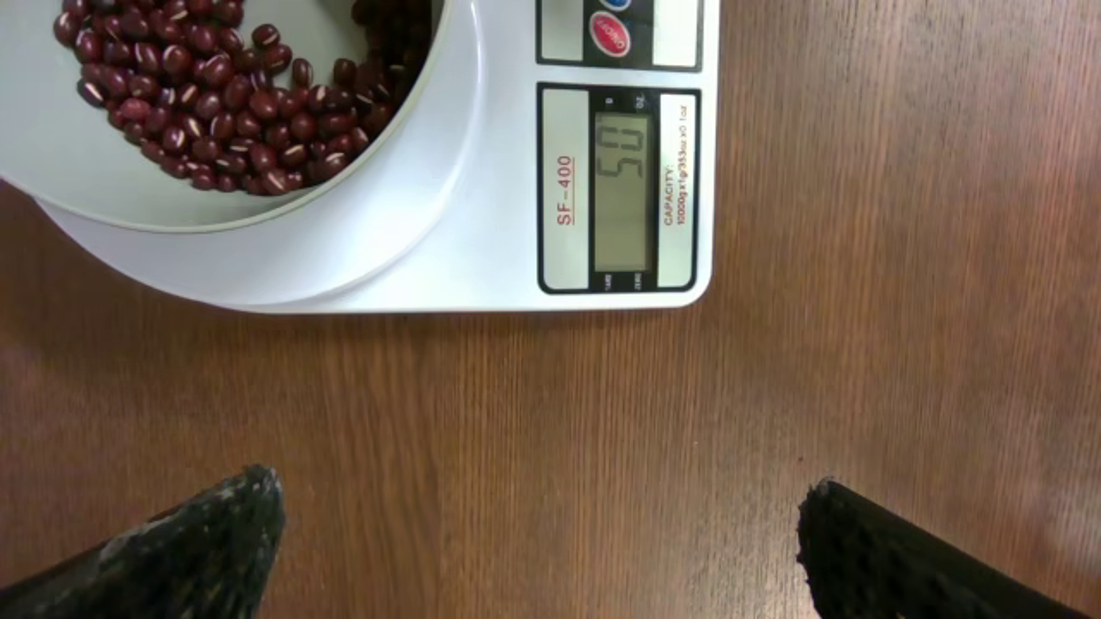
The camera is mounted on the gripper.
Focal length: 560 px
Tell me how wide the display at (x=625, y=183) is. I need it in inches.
roughly 0.8 inches

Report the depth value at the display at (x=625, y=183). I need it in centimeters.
roughly 18.9 centimeters

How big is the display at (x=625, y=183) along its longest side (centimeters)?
roughly 5.2 centimeters

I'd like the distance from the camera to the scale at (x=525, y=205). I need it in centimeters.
roughly 18.3 centimeters

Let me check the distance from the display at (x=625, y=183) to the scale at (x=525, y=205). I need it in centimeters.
roughly 3.5 centimeters

